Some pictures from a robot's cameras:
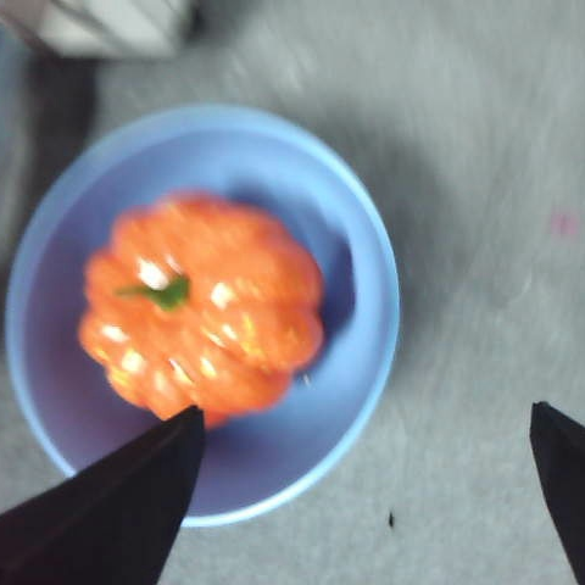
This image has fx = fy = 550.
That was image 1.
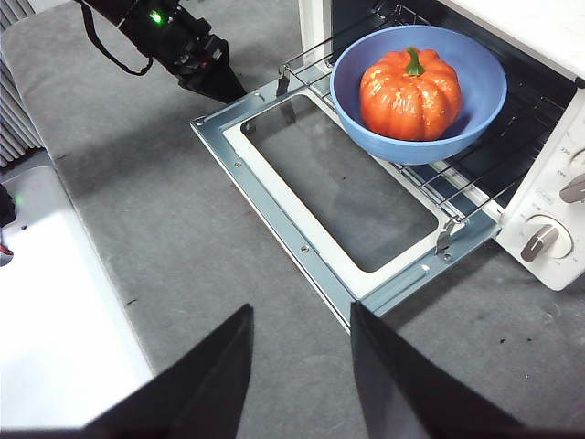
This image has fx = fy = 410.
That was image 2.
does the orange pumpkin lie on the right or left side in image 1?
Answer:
left
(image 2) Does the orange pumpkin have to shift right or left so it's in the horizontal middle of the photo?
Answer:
left
